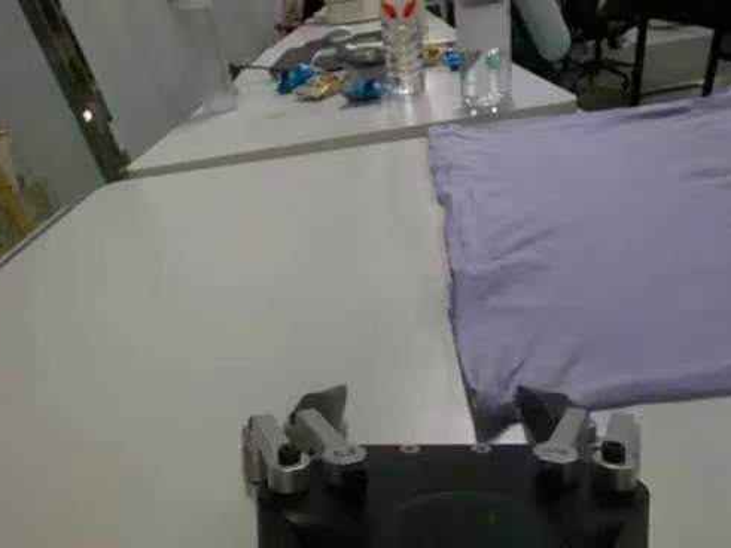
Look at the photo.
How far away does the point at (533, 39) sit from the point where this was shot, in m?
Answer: Approx. 2.030m
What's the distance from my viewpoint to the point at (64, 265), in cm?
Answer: Approx. 42.9cm
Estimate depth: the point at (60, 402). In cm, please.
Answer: Approx. 27.9cm
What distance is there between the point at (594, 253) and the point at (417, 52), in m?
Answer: Approx. 0.546m
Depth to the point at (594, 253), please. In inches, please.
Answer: Approx. 12.3in
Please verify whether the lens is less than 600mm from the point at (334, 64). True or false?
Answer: False
